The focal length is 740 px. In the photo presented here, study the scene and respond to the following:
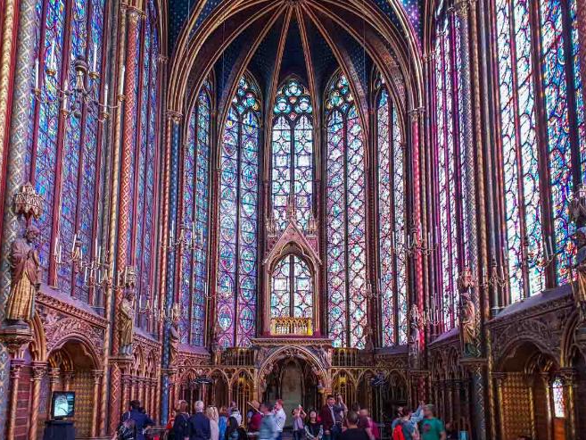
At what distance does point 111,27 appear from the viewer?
2312 cm

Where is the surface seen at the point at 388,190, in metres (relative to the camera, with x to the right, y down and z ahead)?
(4.56, -1.41, 35.36)

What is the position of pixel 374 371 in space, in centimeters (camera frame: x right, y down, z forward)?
(345, 645, 3152)

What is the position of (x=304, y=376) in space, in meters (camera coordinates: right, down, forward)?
(0.51, 6.92, 32.84)

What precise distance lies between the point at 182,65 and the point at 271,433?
2124cm

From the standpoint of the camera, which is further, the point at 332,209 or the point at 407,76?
the point at 332,209

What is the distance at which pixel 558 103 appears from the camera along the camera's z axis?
17.0 metres

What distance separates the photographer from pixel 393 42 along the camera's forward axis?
32107 mm

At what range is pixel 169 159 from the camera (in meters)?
30.6

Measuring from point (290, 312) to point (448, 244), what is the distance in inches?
451

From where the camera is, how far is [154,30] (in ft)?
98.0

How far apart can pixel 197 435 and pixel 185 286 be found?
20643 millimetres

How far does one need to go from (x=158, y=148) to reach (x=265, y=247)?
334 inches

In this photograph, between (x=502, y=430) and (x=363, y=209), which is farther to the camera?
(x=363, y=209)

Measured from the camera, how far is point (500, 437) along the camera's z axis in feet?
63.4

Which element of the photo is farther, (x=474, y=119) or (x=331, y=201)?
(x=331, y=201)

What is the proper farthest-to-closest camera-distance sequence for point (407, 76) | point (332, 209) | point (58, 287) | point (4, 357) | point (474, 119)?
point (332, 209) → point (407, 76) → point (474, 119) → point (58, 287) → point (4, 357)

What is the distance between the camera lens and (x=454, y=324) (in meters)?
25.3

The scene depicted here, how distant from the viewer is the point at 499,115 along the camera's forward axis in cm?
2138

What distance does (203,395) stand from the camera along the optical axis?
31219mm

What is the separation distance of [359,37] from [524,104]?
16616mm

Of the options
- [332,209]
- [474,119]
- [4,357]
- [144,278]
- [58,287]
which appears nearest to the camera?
[4,357]

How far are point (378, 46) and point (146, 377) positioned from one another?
18.4 meters
